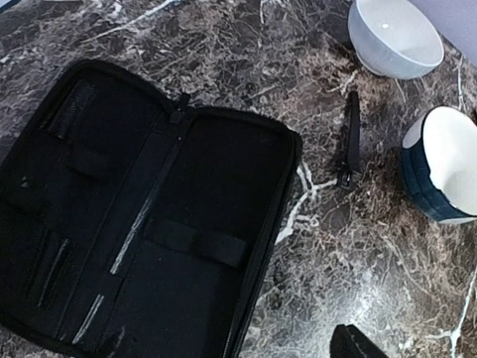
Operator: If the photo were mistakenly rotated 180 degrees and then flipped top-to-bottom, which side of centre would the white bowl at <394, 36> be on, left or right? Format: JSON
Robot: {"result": "left"}
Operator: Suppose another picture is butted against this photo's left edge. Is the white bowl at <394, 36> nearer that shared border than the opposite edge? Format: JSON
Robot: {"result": "no"}
